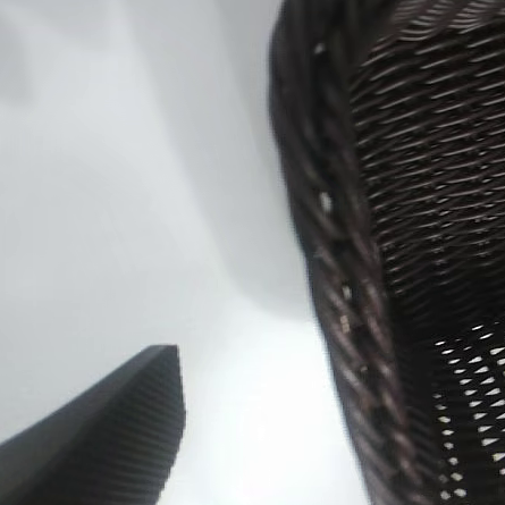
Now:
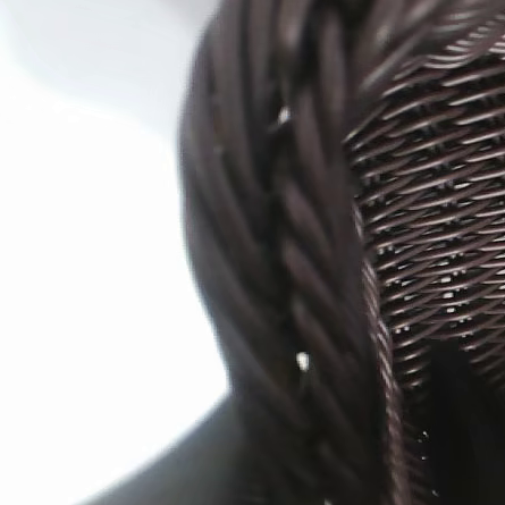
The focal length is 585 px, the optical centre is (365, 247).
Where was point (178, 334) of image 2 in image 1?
[211, 263]
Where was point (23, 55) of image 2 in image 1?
[89, 41]
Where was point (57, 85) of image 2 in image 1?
[115, 64]
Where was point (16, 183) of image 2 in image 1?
[84, 142]
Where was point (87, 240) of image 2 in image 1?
[139, 187]
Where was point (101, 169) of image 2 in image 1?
[149, 130]
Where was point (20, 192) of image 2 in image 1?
[88, 149]
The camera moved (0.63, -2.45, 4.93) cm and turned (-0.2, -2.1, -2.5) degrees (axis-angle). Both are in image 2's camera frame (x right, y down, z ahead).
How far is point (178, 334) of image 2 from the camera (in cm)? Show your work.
In image 1: (211, 263)
Lens distortion: small
Without the rotation = (211, 263) rotated by (0.2, 2.1, 2.5) degrees = (233, 255)
Shift in y = 255 − 334 = -79 px
Pixels from centre = 255 − 247 = 8 px
Depth = (focal length × move down − pixels from centre × move ahead) ÷ shift = (585 × (-2.45) − 8 × 4.93) ÷ (-79) = (-1433.25 − 39.44) ÷ (-79) = -1472.69 ÷ (-79) = 18.6 cm
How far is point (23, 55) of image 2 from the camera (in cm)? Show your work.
In image 1: (89, 41)
Lens distortion: small
Without the rotation = (89, 41) rotated by (0.2, 2.1, 2.5) degrees = (124, 31)
Shift in x = 124 − 23 = 101 px
Pixels from centre = 124 − 365 = -241 px
Depth = (focal length × move right − pixels from centre × move ahead) ÷ shift = (585 × 0.63 − (-241) × 4.93) ÷ 101 = (368.55 − (-1188.13)) ÷ 101 = 1556.68 ÷ 101 = 15.4 cm
